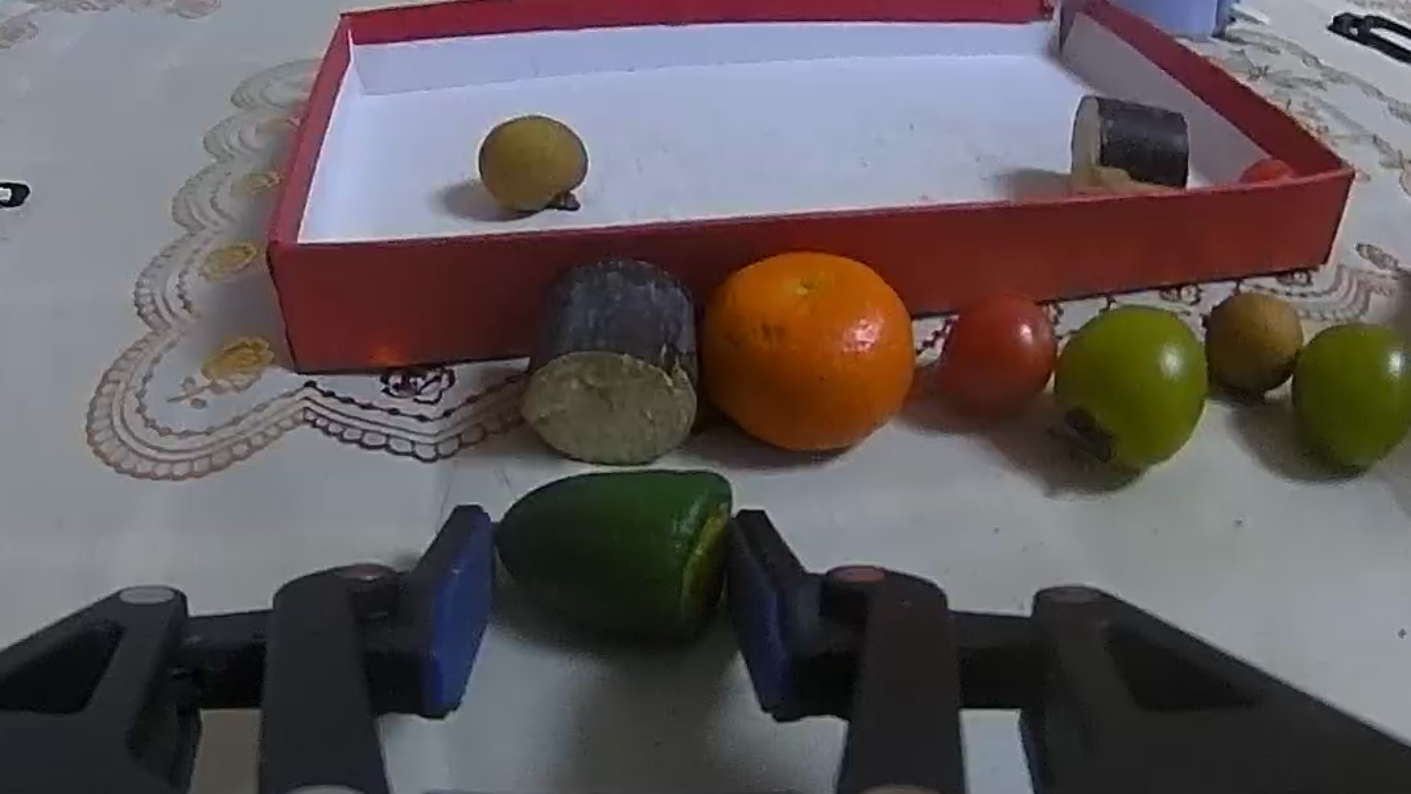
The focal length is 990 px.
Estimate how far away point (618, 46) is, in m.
0.373
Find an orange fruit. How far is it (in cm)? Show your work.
Location: (807, 341)
Endpoints: (700, 352), (914, 352)
Size in the image = 914 - 700 = 214 px
Real size ~ 4.3 cm
Depth = focal length * real size / size in the image = 990 * 4.3 / 214 = 19.9 cm
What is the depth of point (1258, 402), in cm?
20.3
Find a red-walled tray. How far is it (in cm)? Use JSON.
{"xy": [388, 270], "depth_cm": 20.6}
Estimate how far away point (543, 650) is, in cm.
15.5
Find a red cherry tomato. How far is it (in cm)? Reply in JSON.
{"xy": [997, 353], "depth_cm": 19.6}
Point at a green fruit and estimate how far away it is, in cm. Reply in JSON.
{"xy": [1129, 382], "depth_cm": 17.6}
